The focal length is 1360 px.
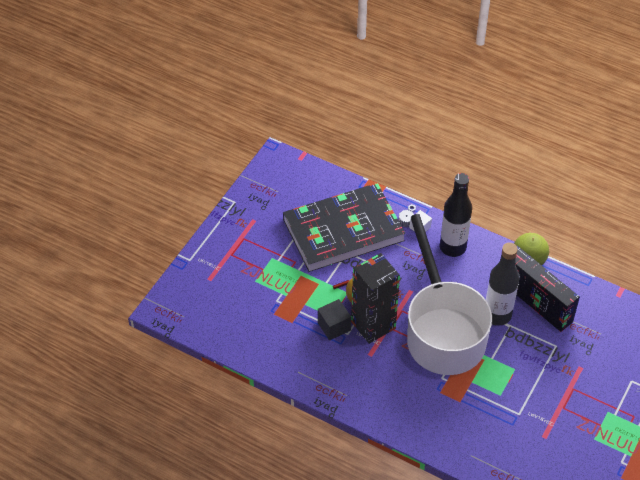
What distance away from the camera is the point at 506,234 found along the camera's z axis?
3890 millimetres

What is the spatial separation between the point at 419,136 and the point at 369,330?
1.419 metres

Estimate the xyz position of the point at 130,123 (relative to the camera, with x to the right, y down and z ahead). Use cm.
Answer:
(-57.7, -35.5, 414.6)

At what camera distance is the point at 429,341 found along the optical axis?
284.2cm

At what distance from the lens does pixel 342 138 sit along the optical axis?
13.485 feet

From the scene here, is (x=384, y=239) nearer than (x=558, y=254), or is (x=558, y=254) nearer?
(x=384, y=239)

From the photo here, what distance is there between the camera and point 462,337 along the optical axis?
2.848m

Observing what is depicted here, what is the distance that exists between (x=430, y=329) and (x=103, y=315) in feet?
3.904

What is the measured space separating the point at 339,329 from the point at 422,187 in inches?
48.67

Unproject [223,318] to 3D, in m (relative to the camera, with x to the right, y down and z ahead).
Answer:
(-0.204, 0.166, 2.881)

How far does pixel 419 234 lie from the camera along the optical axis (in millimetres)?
2872

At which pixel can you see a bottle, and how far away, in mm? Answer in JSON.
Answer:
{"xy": [503, 286], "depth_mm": 2760}

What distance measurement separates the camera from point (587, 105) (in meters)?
4.193

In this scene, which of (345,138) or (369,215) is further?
(345,138)

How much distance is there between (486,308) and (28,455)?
4.370 ft

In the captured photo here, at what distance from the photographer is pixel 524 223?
3914 millimetres

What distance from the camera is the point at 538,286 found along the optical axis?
2.828 meters

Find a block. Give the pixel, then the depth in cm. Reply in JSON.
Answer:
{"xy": [334, 319], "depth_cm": 281.7}

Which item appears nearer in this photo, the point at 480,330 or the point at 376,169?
the point at 480,330
